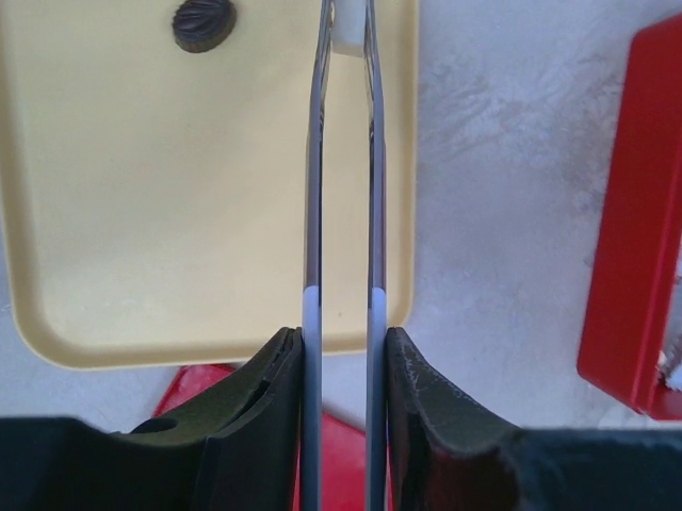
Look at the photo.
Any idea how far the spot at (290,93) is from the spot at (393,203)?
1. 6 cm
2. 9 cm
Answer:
2
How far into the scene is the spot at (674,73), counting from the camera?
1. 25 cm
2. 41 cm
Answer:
1
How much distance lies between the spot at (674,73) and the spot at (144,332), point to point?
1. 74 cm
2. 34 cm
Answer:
2
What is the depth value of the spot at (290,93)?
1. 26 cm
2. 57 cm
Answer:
1
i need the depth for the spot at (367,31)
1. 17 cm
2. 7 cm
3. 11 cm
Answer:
1
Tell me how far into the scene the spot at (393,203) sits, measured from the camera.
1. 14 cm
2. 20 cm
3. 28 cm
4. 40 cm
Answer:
3
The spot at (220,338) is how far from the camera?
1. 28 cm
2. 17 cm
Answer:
1
